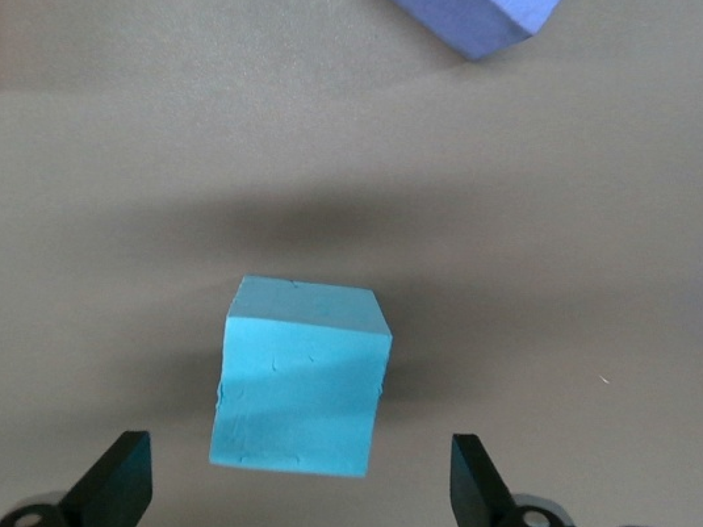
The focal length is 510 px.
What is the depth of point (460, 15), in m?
0.185
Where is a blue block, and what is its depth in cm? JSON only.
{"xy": [306, 346], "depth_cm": 18.4}
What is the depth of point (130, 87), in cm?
21.4
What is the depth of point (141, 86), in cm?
21.4
